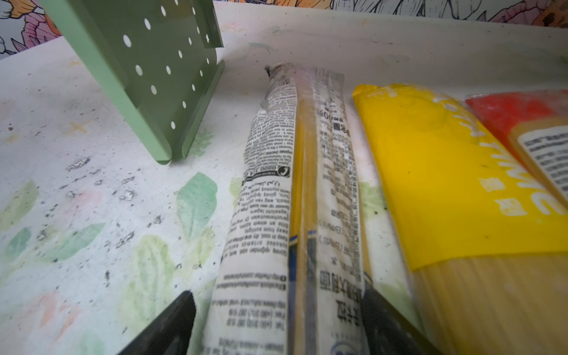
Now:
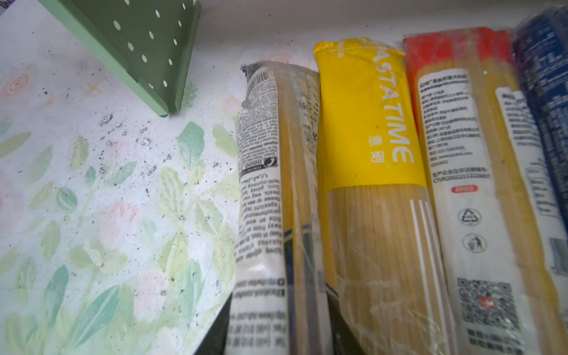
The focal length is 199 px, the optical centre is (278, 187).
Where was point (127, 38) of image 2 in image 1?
[136, 60]
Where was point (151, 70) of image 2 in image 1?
[159, 105]
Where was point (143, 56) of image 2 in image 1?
[152, 86]
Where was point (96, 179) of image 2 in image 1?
[26, 249]
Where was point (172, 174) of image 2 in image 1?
[158, 249]
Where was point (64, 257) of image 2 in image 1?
out of view
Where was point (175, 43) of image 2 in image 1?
[193, 88]
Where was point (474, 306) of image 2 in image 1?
out of view
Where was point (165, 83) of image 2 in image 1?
[173, 125]
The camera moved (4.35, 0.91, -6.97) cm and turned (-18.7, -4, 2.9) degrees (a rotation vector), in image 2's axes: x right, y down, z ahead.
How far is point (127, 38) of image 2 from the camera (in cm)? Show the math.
Match in image 1: (136, 60)
Lens distortion: small, but non-square pixels can throw off triangulation
Depth ≈ 17.8 cm
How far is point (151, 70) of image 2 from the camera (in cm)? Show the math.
Match in image 1: (159, 105)
Lens distortion: small, but non-square pixels can throw off triangulation
Depth ≈ 20.5 cm
